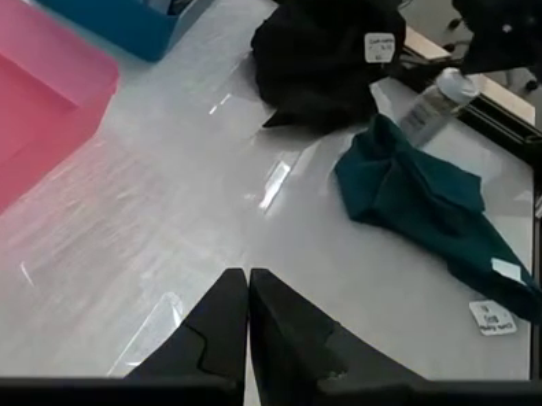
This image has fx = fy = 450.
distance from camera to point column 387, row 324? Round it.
43 cm
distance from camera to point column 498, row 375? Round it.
46 cm
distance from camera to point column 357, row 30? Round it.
58 cm
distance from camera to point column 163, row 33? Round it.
46 cm
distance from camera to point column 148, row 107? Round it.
46 cm
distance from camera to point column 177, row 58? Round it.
52 cm
